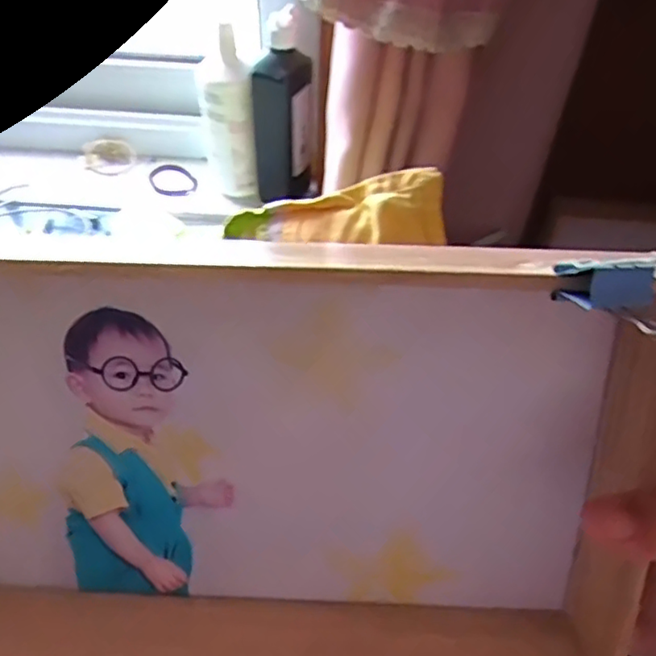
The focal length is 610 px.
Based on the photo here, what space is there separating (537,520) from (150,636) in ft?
0.54

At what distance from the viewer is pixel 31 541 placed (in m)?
0.26

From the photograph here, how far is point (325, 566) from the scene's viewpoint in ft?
0.85

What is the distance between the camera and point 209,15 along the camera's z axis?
4.002ft

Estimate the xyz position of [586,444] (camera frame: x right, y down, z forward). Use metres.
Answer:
(0.097, 0.044, 0.228)

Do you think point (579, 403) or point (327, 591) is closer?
point (579, 403)

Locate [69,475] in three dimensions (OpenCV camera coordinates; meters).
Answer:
(-0.105, 0.060, 0.248)

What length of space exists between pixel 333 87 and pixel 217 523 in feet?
1.25

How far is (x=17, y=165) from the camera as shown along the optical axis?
0.76 metres

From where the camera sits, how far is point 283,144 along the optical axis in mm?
663

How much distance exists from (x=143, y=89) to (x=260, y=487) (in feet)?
3.21

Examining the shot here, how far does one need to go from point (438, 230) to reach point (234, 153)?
351 mm

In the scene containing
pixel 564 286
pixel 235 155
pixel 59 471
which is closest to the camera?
pixel 564 286

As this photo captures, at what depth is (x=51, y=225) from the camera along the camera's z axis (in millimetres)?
705

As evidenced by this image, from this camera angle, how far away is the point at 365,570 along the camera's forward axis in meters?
0.26

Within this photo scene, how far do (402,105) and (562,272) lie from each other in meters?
0.35

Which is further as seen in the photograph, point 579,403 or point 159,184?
point 159,184

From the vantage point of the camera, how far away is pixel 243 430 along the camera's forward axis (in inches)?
9.50

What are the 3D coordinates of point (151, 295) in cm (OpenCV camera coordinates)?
(-6.3, -1.2, 21.9)

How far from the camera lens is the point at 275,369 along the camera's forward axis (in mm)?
232

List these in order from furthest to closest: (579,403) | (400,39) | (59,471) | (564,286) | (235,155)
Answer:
(235,155)
(400,39)
(59,471)
(579,403)
(564,286)

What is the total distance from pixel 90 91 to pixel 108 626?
103.8cm
